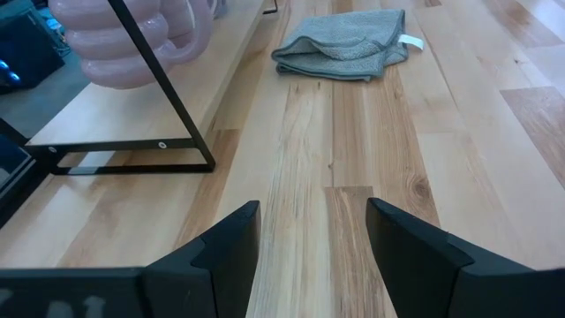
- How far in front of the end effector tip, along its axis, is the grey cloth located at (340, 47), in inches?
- Looks like 11.6 inches.
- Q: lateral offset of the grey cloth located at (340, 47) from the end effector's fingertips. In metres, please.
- Approximately 0.058 metres right.
